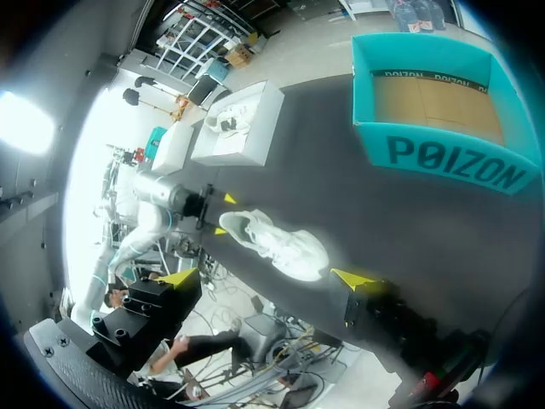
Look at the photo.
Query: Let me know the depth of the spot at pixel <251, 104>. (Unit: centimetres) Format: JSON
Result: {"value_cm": 58.5}
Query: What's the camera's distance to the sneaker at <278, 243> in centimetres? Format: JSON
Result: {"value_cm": 34.2}
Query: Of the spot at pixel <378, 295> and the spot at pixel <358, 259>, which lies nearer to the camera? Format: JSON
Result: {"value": "spot at pixel <378, 295>"}
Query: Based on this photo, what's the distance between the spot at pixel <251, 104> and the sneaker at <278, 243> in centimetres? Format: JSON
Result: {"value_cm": 51.2}
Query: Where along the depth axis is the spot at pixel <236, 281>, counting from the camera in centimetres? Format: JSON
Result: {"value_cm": 160.8}
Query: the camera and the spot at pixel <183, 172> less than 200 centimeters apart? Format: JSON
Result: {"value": true}
